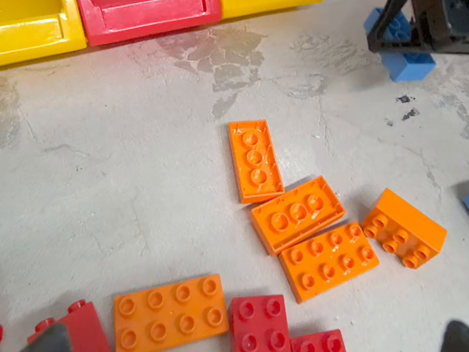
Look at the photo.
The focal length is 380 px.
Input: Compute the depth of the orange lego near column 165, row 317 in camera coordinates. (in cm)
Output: I'd estimate 22.0 cm.
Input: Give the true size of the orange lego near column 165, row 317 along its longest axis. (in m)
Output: It comes to about 0.063 m.
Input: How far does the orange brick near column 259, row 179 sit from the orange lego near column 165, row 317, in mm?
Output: Close to 109 mm.
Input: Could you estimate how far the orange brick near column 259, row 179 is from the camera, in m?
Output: 0.288 m, roughly.
